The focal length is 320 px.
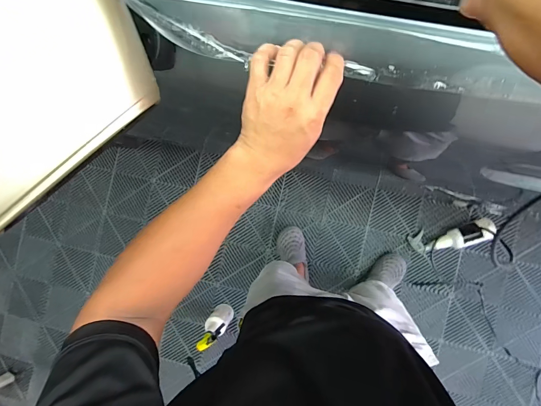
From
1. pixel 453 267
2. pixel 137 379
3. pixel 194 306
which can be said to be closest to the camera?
pixel 137 379

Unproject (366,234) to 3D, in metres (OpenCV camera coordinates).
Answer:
(0.403, 0.132, 1.329)

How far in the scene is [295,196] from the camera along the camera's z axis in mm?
1356

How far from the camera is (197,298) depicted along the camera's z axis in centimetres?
139.5

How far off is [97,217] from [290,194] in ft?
3.168

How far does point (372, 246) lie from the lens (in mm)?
1322

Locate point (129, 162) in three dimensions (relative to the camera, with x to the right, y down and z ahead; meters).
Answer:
(-0.697, -0.199, 1.554)

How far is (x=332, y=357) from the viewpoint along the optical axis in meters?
0.433

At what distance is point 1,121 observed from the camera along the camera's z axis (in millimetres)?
282

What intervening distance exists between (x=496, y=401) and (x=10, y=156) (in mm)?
1704

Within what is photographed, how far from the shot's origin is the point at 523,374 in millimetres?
1229

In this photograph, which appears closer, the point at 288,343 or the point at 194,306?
the point at 288,343

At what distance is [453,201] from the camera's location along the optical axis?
1246 mm

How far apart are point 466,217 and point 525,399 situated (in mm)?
739

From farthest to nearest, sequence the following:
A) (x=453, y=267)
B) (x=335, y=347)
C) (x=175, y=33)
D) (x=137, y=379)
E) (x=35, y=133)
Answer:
(x=453, y=267) → (x=335, y=347) → (x=175, y=33) → (x=35, y=133) → (x=137, y=379)

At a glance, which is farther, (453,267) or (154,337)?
(453,267)

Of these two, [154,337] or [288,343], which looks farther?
[288,343]

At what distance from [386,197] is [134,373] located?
3.980ft

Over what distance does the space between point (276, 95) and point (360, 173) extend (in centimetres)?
108.7

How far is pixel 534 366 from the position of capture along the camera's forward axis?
4.000 feet

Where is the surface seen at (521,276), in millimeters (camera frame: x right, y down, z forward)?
(977, 286, 1229)

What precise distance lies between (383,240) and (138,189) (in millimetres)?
1221

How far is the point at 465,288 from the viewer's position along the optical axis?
1.263m
